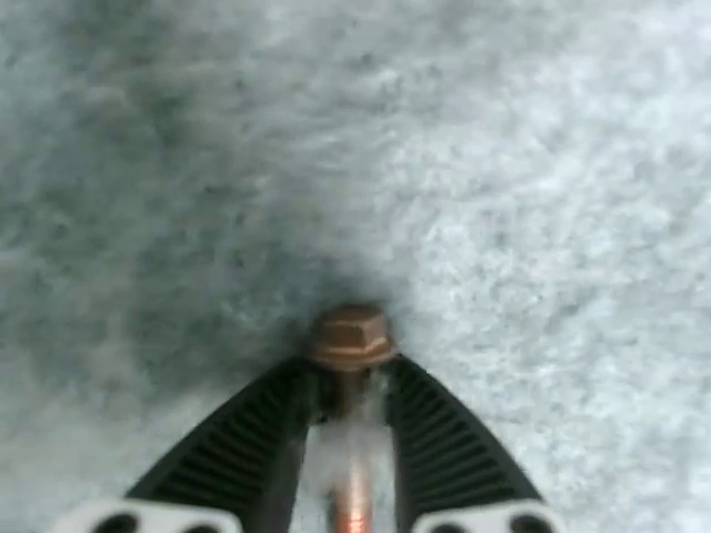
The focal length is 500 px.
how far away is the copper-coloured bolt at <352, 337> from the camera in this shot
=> 11.2 cm.
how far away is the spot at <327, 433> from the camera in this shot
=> 11.5 cm.
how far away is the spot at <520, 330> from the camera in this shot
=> 11.9 cm.
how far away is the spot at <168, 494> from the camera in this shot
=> 7.9 cm.
